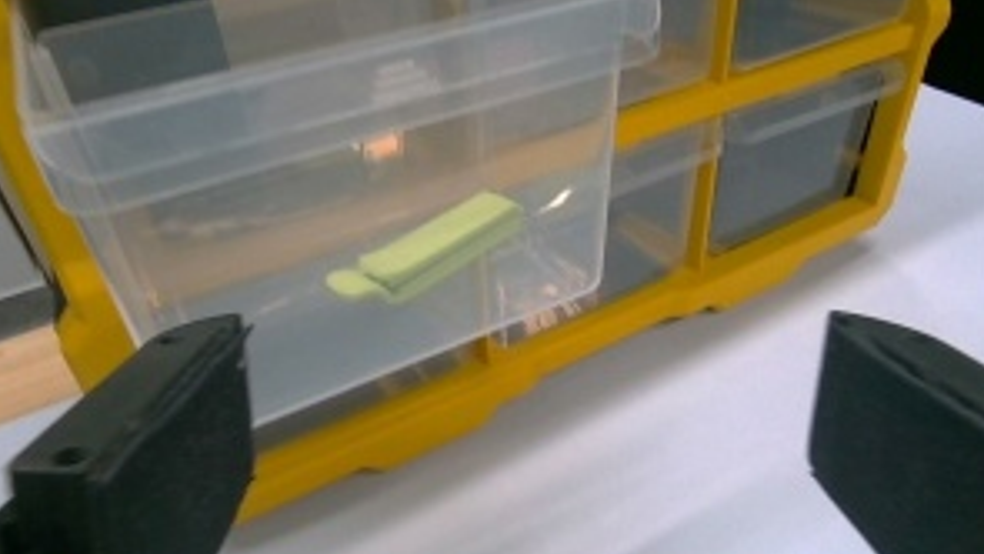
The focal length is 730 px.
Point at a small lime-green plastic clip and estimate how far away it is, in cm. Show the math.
Position in the image: (401, 268)
Edge pixels: (347, 299), (517, 207)
Size in the image = √((517 − 347)² + (299 − 207)²) = 193 px
Actual size ≈ 4.4 cm
Distance from the camera = focal length × actual size ÷ size in the image = 730 × 4.4 ÷ 193 = 16.6 cm
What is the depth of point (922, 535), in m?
0.08
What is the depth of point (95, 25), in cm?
17.0
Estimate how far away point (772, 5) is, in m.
0.30
